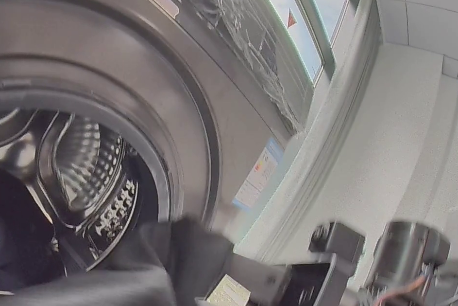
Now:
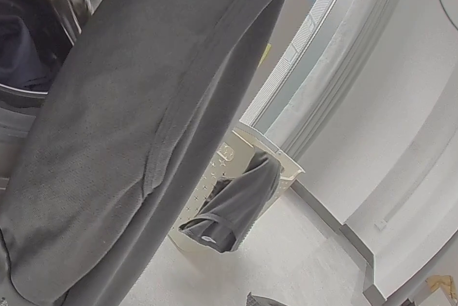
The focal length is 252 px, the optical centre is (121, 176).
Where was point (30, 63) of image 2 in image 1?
[3, 253]
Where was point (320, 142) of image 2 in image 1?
[292, 247]
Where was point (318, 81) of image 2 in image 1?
[285, 194]
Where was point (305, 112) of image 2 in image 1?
[274, 223]
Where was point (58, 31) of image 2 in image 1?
[32, 204]
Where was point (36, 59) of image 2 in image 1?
[9, 245]
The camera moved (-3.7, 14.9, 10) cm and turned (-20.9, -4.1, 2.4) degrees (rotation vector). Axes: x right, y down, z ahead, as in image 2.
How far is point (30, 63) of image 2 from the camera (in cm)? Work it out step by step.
Same point in image 1: (3, 253)
Lens distortion: too large to triangulate
Depth ≈ 33.1 cm
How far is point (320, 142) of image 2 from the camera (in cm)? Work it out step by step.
Same point in image 1: (292, 247)
Lens distortion: too large to triangulate
Depth ≈ 181.6 cm
